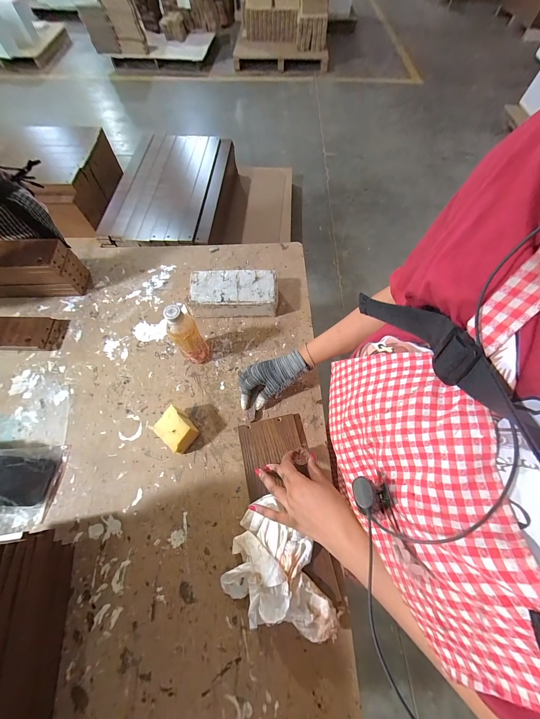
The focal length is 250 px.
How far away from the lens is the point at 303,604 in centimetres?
37.6

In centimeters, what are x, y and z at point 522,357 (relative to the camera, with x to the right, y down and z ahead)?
(15.1, -0.1, 14.9)

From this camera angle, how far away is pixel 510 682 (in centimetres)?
14.2

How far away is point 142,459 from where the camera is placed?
500 mm

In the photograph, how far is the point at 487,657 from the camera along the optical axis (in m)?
0.149

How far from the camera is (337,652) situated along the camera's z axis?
0.376 m

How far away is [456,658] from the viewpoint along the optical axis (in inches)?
6.69

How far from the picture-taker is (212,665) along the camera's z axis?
374 millimetres

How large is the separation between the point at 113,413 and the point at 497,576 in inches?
24.08

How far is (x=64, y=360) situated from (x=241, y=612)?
0.628 metres

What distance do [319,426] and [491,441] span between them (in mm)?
364

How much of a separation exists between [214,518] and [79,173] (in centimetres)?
226.3

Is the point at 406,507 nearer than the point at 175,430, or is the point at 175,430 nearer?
the point at 406,507

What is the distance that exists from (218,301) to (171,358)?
17.5 centimetres

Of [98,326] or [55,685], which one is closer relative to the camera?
[55,685]

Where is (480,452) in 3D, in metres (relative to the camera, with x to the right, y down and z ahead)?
(0.133, 0.059, 0.158)

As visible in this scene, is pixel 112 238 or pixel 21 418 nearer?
pixel 21 418

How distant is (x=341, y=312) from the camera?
1.772 meters

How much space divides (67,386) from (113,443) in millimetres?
184

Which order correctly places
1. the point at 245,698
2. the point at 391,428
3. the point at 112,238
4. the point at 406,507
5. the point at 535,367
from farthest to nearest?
the point at 112,238 > the point at 245,698 > the point at 391,428 > the point at 406,507 > the point at 535,367

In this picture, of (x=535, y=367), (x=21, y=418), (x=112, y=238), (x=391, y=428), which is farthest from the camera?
(x=112, y=238)

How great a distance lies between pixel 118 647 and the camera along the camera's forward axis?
0.387 metres

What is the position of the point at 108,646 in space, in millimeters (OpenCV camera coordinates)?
(-252, 448, 388)
